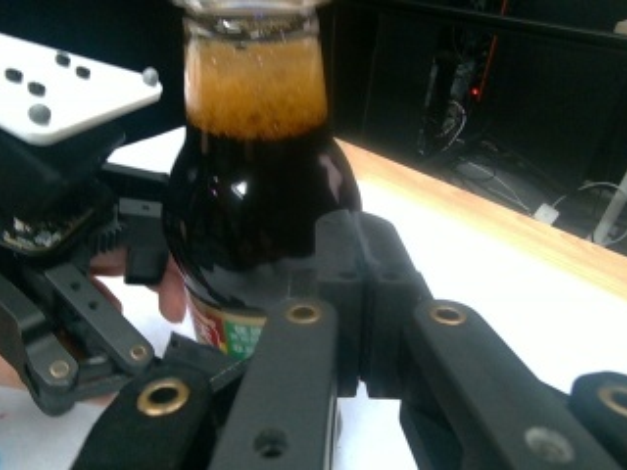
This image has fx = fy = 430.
Range to the bottle @ (251, 196), in cm? Roughly is fine. Say it as you would aloud.
Twelve centimetres
Let me know the depth of pixel (559, 351). (Unit: cm) Roughly is fine. Say it as you would aloud.
Twenty-nine centimetres
Let me know the depth of pixel (614, 141). (Unit: cm) Roughly is fine. Say it as you would aloud.
One hundred forty-four centimetres
Compute the depth of pixel (100, 367) in camera coordinates. (Unit: cm) Roughly is fine. Say it as you would aloud.
Thirteen centimetres
Is pixel (38, 110) further back in the scene than pixel (175, 310)? Answer yes or no.
No
What's the depth of pixel (81, 89) in this frame, in cm? Roughly is fine. Say it as you would aloud.
Thirteen centimetres
Where along the depth axis is pixel (206, 328), counting from the camera, in cm? Roughly is fine. Say it as you would aloud.
Fourteen centimetres
Compute the norm of the vector from the bottle @ (251, 196) to pixel (38, 110). (Unit: cm) Roughly is fine. Say it as you would aloud.
Six centimetres
